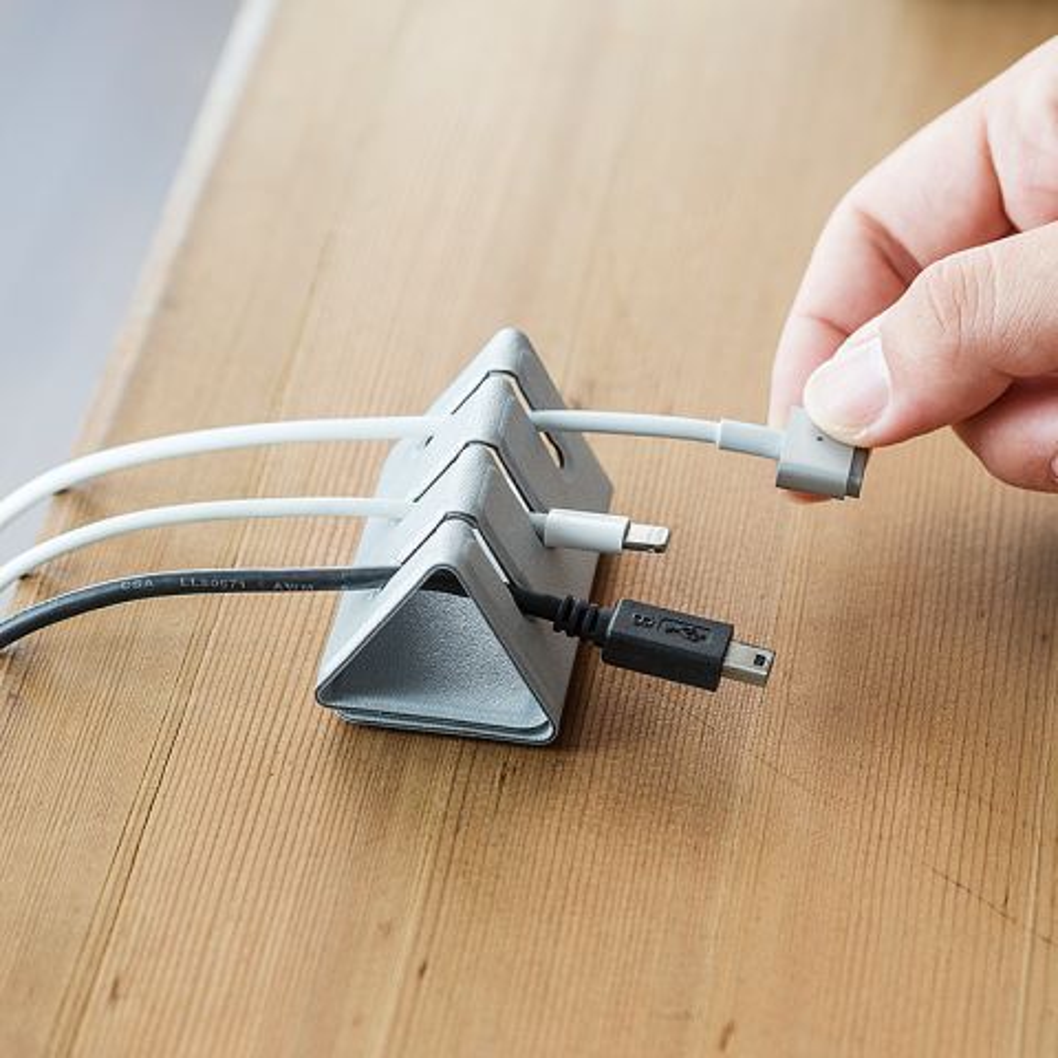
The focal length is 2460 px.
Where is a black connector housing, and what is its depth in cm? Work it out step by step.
Location: (666, 644)
Edge pixels: (607, 629), (724, 657)
Apparent size = sqrt((724 - 607)^2 + (657 - 629)^2) = 120 px
Physical size ≈ 1.9 cm
Depth = focal length * physical size / apparent size = 2460 * 1.9 / 120 = 39.0 cm
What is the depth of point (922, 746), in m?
0.41
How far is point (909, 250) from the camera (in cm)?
46.2
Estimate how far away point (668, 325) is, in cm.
46.7
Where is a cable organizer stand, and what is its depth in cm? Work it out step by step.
Location: (483, 554)
Edge pixels: (426, 730), (527, 342)
Apparent size = sqrt((527 - 426)^2 + (730 - 342)^2) = 401 px
Physical size ≈ 6.6 cm
Depth = focal length * physical size / apparent size = 2460 * 6.6 / 401 = 40.5 cm
